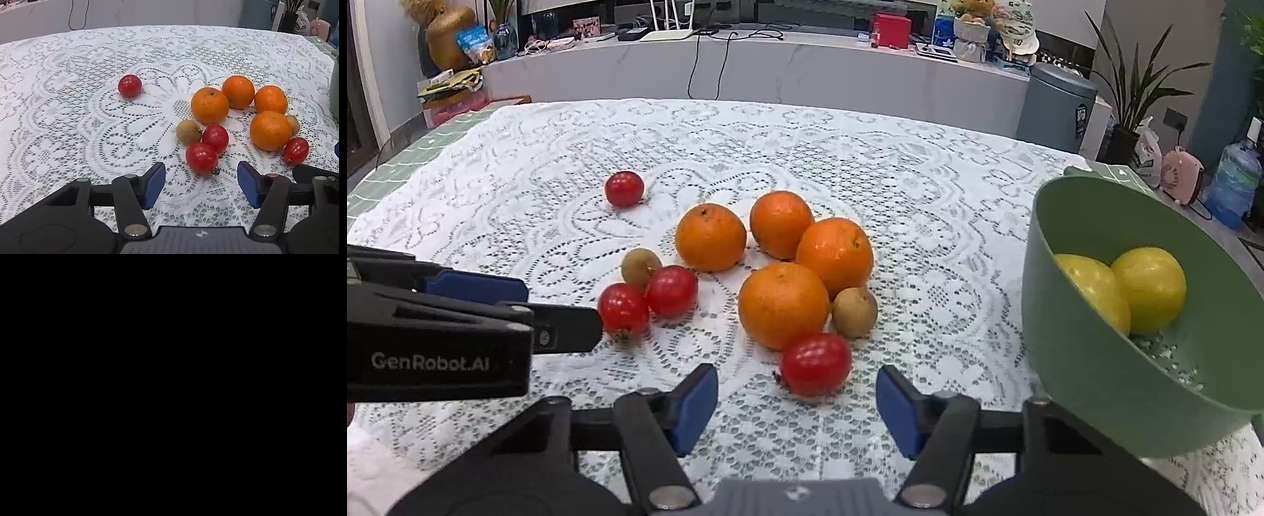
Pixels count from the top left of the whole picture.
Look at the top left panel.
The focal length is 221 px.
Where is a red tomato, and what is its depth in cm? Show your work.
Pixel: (201, 157)
Edges: (189, 145), (213, 169)
Size in the image = sqrt((213 - 189)^2 + (169 - 145)^2) = 34 px
Real size ≈ 3.3 cm
Distance from the camera = focal length * real size / size in the image = 221 * 3.3 / 34 = 21.4 cm
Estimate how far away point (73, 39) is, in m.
0.402
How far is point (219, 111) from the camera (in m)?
0.252
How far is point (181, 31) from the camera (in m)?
0.479
